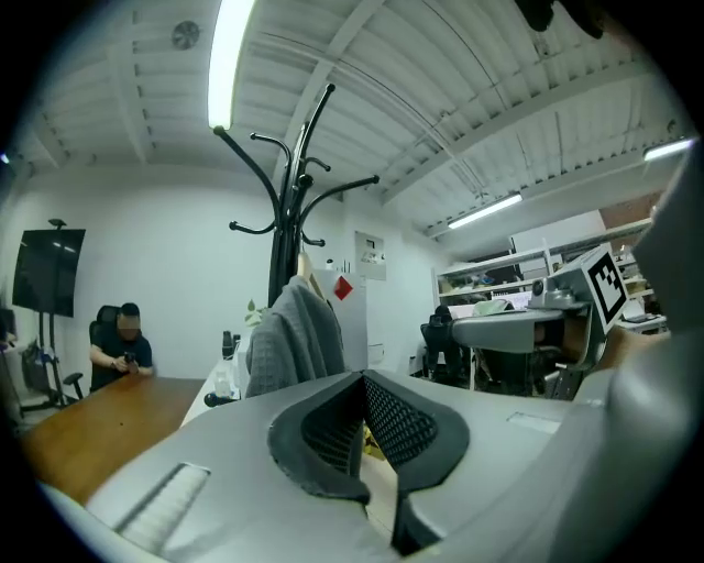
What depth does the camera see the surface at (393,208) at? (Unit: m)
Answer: Depth: 2.44 m.
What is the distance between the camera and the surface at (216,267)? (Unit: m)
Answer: Roughly 1.24 m.
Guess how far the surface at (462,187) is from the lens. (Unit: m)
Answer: Roughly 1.96 m.
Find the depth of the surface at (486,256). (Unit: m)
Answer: Roughly 3.41 m.
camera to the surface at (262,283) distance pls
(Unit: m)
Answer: About 1.47 m.
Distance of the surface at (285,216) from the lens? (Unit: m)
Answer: 0.30 m or so.
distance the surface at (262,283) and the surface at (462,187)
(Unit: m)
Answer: 2.85 m or so.
